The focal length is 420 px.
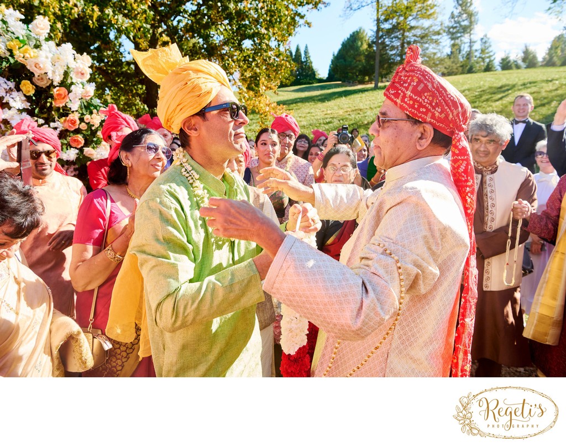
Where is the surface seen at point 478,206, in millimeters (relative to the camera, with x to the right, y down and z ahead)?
(1698, -144, 3682)

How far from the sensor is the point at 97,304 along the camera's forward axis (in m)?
2.75

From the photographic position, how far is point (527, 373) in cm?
388

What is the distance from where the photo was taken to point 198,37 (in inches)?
150

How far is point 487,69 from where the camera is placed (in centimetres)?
356

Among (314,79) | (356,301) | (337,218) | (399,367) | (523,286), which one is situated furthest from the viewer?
(523,286)

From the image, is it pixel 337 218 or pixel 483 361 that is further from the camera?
pixel 483 361

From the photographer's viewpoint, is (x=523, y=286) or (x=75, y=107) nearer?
(x=75, y=107)

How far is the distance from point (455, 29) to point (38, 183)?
10.6ft

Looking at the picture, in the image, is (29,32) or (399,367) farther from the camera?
(29,32)

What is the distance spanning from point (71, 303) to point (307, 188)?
6.45 ft

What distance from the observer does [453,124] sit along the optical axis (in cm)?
169

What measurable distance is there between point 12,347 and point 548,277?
11.4 ft

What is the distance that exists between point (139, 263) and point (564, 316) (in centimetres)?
306

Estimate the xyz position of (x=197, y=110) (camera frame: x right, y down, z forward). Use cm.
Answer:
(-37, -49, 184)

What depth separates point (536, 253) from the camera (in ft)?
16.3

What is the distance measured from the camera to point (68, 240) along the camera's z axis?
120 inches

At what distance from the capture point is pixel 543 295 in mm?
3162

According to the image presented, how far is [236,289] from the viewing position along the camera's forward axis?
5.02 ft

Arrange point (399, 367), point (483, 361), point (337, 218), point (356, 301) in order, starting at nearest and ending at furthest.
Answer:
point (356, 301) → point (399, 367) → point (337, 218) → point (483, 361)

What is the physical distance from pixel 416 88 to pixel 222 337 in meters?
1.30

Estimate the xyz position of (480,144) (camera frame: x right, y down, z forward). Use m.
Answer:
(1.68, -0.67, 3.61)

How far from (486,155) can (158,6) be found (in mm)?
3662
